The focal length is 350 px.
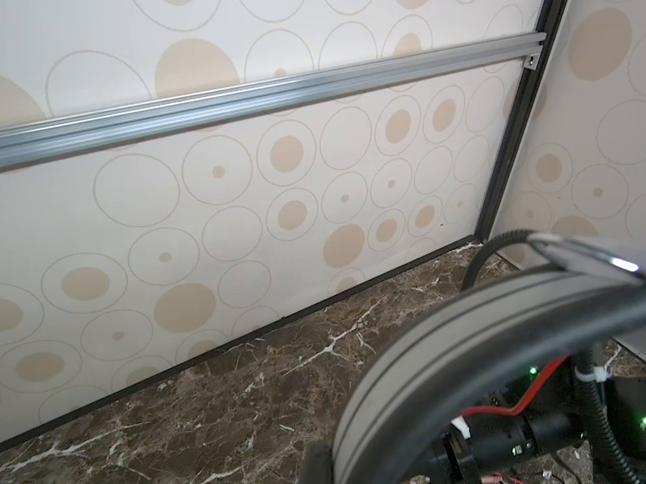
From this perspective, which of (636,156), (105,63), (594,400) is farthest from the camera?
(636,156)

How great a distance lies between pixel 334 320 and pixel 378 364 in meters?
0.653

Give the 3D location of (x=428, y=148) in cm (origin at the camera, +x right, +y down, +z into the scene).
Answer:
(21.8, -17.9, 71.7)

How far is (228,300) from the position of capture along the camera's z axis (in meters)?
0.671

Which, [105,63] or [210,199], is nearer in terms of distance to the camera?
[105,63]

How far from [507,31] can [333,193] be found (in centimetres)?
42.7

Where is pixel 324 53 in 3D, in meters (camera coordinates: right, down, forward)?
(0.004, -0.253, 0.521)

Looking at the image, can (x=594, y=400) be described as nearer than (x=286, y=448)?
Yes

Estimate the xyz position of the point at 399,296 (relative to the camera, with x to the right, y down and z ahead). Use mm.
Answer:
(172, 116, 760)

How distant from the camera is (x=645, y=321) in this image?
51 mm

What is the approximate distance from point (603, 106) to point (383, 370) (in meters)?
0.801

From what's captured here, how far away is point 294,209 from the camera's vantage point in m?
0.640

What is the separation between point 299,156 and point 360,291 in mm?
326

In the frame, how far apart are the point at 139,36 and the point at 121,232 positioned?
24.2 centimetres

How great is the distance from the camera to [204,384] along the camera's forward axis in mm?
620

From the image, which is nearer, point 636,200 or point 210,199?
point 210,199

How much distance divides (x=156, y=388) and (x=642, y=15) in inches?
39.52

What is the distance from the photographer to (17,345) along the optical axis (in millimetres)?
522

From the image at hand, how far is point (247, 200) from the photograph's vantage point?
58.6 cm

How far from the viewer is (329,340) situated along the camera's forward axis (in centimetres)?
67.9

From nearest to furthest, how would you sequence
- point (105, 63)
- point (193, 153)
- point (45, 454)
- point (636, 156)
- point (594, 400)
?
1. point (594, 400)
2. point (105, 63)
3. point (193, 153)
4. point (45, 454)
5. point (636, 156)

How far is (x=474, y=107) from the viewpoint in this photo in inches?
28.17

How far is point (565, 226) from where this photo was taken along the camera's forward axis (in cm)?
75.1
